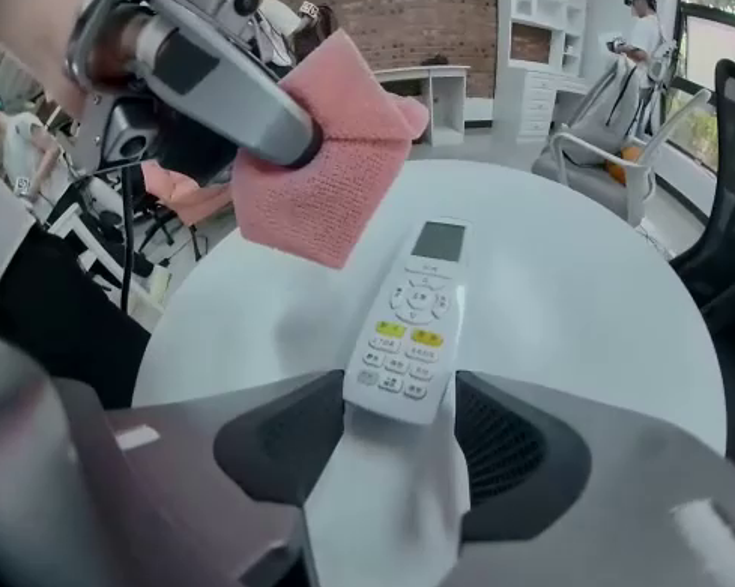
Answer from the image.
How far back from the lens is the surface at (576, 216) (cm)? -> 16.0 cm
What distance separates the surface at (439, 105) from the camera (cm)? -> 179.2 cm
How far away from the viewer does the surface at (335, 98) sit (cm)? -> 7.5 cm
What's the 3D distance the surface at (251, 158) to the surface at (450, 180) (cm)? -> 22.0 cm
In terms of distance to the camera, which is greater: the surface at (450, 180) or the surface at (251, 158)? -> the surface at (450, 180)
